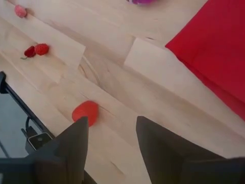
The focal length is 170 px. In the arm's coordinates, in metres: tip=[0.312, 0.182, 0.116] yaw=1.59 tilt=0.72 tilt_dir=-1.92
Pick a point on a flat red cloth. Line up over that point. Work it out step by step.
Flat red cloth: at (228, 56)
Where the gripper would land: (171, 99)
Error right in the image ≈ 0.054 m
Error up in the image ≈ 0.047 m
Image right, in the arm's axes = (cos(yaw), sin(yaw)) = (cos(1.59), sin(1.59)) = (-0.019, 1.000)
Image up, in the arm's axes = (-sin(yaw), cos(yaw)) = (-1.000, -0.019)
Move = error right * image right + error up * image up = 0.054 * (-0.019, 1.000) + 0.047 * (-1.000, -0.019) = (-0.048, 0.053) m
Goal = tip + move = (0.312, 0.182) + (-0.048, 0.053) = (0.264, 0.235) m
Length of the move = sqrt((-0.048)^2 + 0.053^2) = 0.072 m
Lined up before moving (within 0.02 m)? 0.072 >= 0.02, so no
